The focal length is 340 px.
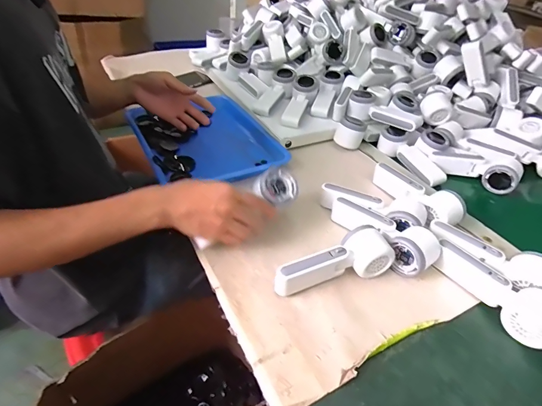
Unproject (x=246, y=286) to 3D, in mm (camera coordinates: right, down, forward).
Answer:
(-33, 112, 463)

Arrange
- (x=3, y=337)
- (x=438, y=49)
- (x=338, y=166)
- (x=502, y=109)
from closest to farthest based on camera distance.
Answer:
1. (x=338, y=166)
2. (x=502, y=109)
3. (x=438, y=49)
4. (x=3, y=337)

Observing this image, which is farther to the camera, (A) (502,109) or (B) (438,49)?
(B) (438,49)

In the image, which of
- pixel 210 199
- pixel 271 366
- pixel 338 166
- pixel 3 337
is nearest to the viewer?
pixel 271 366

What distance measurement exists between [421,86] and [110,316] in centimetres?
84.8

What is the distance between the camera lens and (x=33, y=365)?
1.072 metres

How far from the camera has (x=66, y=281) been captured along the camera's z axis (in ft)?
1.771

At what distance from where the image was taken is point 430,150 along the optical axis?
708 millimetres

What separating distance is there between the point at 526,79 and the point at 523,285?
0.706 metres

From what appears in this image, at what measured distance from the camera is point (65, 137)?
0.471 m

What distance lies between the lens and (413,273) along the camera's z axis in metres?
0.468

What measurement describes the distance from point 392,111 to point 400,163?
5.63 inches

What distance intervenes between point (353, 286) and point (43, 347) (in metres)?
1.088

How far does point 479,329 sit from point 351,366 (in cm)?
18.2

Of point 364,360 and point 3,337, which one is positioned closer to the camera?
point 364,360

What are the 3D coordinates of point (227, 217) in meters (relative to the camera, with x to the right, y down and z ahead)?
(-0.058, 0.019, 0.459)

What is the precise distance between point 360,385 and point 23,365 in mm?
1152

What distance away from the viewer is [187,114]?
0.648 metres

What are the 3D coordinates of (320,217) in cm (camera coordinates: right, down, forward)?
(8.4, 2.5, 57.8)

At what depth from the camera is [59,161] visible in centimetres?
49.0

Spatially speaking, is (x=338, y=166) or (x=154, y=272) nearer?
(x=154, y=272)

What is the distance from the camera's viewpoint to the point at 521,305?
1.373 ft

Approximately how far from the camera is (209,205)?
1.435ft
